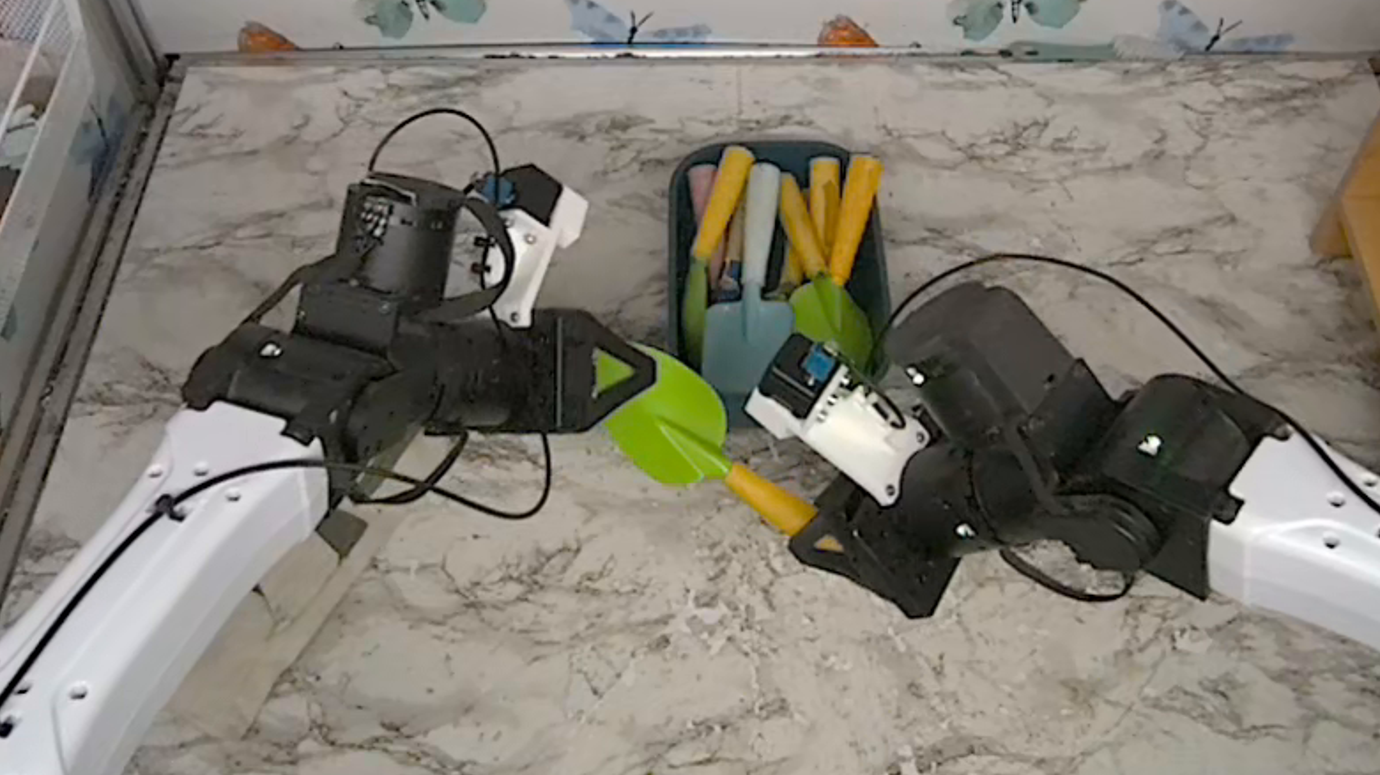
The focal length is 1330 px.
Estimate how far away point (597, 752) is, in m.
0.849
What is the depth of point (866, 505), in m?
0.671
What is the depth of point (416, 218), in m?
0.644
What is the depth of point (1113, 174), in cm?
115.2
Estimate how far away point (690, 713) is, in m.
0.862
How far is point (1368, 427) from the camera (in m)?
0.994
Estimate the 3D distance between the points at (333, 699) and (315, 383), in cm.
39.5
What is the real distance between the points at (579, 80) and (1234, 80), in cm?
59.9
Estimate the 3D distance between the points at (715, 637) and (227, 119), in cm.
64.2
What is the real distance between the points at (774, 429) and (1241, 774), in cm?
41.1
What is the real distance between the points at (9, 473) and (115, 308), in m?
0.144
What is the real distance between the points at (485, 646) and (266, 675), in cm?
14.2
